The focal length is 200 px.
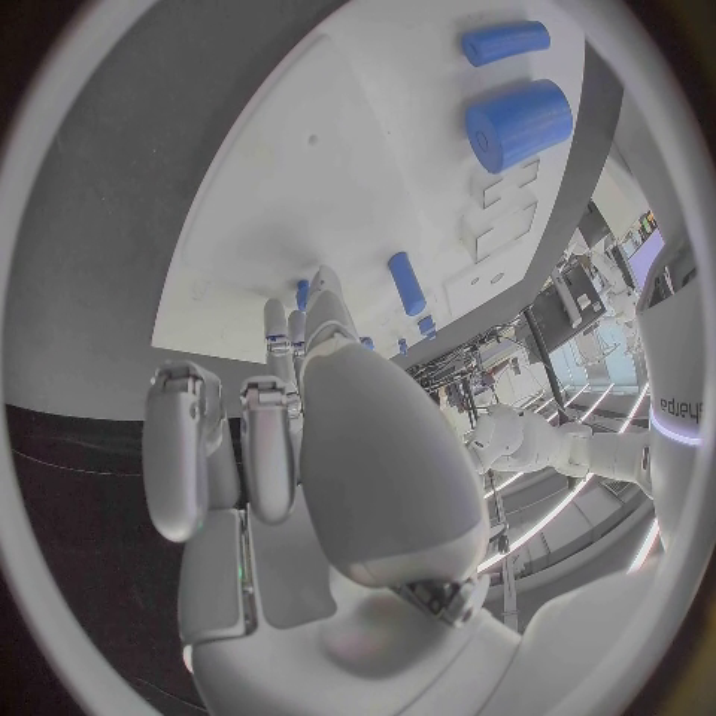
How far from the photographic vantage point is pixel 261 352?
0.769ft

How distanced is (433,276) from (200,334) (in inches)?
9.58

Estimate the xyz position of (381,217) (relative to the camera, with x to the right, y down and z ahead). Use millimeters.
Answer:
(20, -71, 116)

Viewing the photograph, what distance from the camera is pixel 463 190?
11.7 centimetres

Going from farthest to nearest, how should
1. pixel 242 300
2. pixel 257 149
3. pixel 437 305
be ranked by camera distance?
1. pixel 437 305
2. pixel 242 300
3. pixel 257 149

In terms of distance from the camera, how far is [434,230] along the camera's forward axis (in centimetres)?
14.7

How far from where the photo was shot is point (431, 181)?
0.108m

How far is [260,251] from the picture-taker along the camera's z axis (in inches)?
4.23

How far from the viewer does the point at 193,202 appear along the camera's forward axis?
77 mm

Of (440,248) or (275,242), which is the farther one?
(440,248)

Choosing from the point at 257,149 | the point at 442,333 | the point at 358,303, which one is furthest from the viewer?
the point at 442,333

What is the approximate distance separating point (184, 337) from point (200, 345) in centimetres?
2.1

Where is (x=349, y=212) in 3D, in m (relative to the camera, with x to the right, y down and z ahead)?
(0.000, -0.068, 0.107)

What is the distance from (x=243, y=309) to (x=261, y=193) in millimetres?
93

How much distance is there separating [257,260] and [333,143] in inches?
2.80

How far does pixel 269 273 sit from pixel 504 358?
1168mm

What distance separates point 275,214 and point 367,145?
0.178 ft

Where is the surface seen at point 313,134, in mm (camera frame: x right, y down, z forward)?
(-15, -75, 65)

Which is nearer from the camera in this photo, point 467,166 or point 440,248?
point 467,166

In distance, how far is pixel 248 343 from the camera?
8.08 inches

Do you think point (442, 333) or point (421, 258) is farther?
point (442, 333)

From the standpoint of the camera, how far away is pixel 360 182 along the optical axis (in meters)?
0.093

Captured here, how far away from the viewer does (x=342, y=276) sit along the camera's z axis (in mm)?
155
